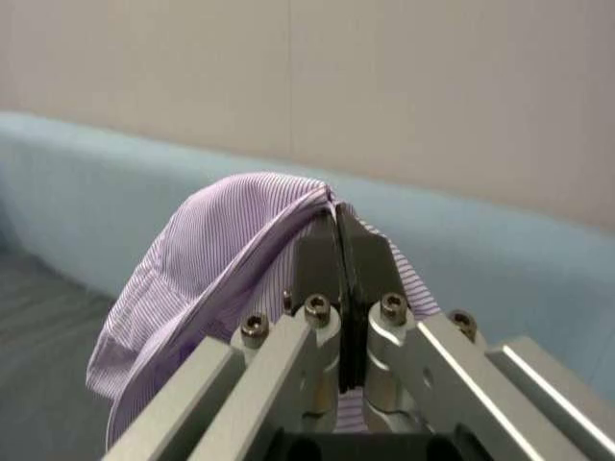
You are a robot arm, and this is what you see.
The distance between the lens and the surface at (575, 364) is 450 mm.
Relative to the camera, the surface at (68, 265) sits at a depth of 1030 mm.
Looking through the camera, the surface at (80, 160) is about 895 mm away.
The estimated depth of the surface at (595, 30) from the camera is 439 mm.
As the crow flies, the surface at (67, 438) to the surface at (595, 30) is 998 mm.
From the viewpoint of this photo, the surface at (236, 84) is 720 mm away.
